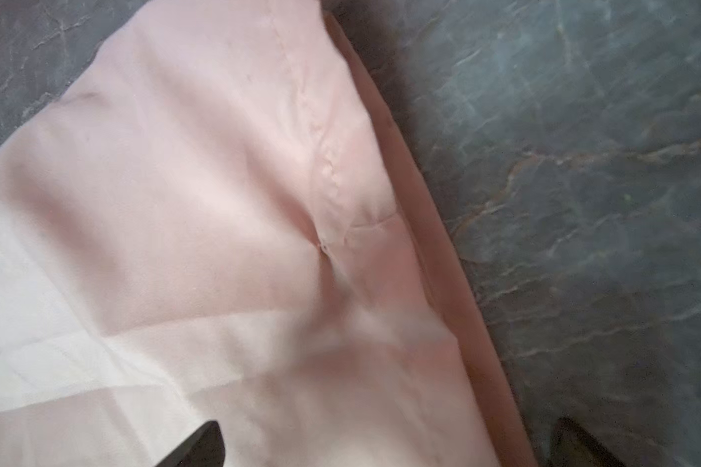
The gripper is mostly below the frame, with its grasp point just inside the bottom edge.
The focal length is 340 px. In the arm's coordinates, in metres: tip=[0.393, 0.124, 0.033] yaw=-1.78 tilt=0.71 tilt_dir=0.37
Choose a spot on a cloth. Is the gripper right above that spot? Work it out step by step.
Cloth: at (77, 278)
Going straight down, the gripper lands at: (396, 425)
Offset right in the picture: about -0.109 m
Offset up in the picture: about 0.045 m
Picture right, in the arm's axes = (cos(yaw), sin(yaw)) = (cos(-1.78), sin(-1.78)) = (-0.208, -0.978)
Picture up, in the arm's axes = (-sin(yaw), cos(yaw)) = (0.978, -0.208)
Move = offset right * picture right + offset up * picture up = -0.109 * (-0.208, -0.978) + 0.045 * (0.978, -0.208) = (0.067, 0.097) m
New position = tip + move = (0.393, 0.124) + (0.067, 0.097) = (0.460, 0.221) m
Length of the move = sqrt(0.067^2 + 0.097^2) = 0.118 m
Lined up (within 0.02 m)? 0.118 >= 0.02, so no
